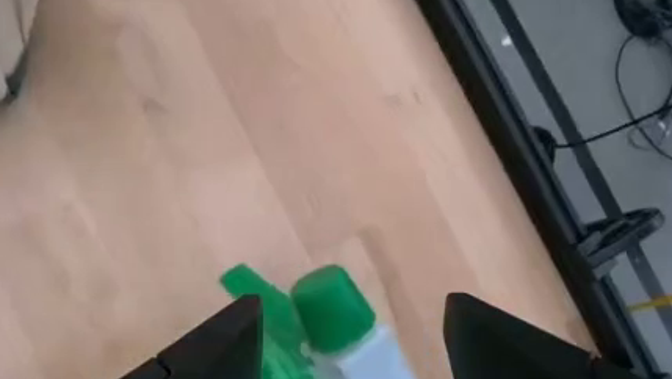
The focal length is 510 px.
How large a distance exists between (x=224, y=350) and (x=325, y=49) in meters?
0.28

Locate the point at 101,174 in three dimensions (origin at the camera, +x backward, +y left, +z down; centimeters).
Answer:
(-25.3, 12.0, -0.8)

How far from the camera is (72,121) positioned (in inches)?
10.04

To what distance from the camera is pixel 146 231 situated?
0.833ft

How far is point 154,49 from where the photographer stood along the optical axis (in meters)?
0.28

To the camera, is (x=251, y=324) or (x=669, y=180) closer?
(x=251, y=324)

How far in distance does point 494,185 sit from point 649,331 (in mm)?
1459

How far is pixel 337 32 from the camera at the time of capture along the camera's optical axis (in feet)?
1.11

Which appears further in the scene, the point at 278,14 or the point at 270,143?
the point at 278,14

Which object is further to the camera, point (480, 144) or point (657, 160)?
point (657, 160)

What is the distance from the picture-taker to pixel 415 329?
0.978ft

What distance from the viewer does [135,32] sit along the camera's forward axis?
0.28 m

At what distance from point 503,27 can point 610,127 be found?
1.537 feet

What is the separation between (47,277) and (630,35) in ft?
6.75

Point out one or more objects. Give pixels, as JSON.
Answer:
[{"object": "green spray bottle", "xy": [340, 356]}]

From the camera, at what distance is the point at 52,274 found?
0.23 metres

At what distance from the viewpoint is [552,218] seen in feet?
1.14

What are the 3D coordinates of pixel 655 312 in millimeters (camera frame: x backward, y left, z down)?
(-1528, -942, 365)
